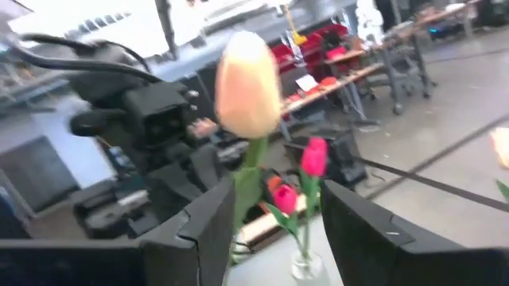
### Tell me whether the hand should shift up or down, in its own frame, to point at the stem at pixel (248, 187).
down

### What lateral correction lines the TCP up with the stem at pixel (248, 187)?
left by 0.6 inches

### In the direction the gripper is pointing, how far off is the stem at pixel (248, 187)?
approximately 1.9 inches

